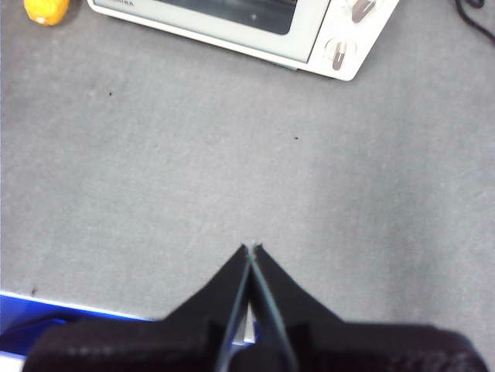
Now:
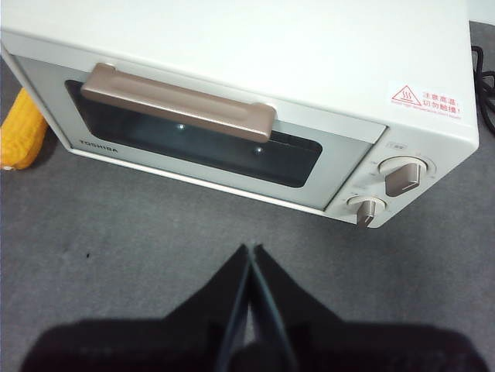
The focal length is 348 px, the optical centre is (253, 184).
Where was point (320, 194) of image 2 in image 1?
[303, 43]
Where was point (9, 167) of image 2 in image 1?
[43, 20]
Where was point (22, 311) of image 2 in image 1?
[59, 130]
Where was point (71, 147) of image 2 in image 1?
[94, 3]
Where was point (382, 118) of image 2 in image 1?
out of view
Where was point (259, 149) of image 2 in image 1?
out of view
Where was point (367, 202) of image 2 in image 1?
[340, 44]
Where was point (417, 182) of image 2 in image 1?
[373, 1]
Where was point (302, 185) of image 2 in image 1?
[288, 31]
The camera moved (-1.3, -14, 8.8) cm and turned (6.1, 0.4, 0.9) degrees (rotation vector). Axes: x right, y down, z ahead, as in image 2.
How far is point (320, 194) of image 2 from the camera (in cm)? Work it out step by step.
Match in image 1: (303, 43)
Lens distortion: small
Without the rotation = (303, 43) rotated by (-6.1, -0.4, -0.9) degrees = (297, 84)
Shift in y = 84 − 194 = -110 px
Pixels from centre = 84 − 184 = -100 px
Depth = (focal length × move down − pixels from centre × move ahead) ÷ shift = (348 × (-14) − (-100) × 8.8) ÷ (-110) = (-4872 − (-880)) ÷ (-110) = -3992 ÷ (-110) = 36.3 cm
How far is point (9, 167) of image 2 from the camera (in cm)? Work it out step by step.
Match in image 1: (43, 20)
Lens distortion: small
Without the rotation = (43, 20) rotated by (-6.1, -0.4, -0.9) degrees = (46, 66)
Shift in y = 66 − 167 = -101 px
Pixels from centre = 66 − 184 = -118 px
Depth = (focal length × move down − pixels from centre × move ahead) ÷ shift = (348 × (-14) − (-118) × 8.8) ÷ (-101) = (-4872 − (-1038.4)) ÷ (-101) = -3833.6 ÷ (-101) = 38.0 cm
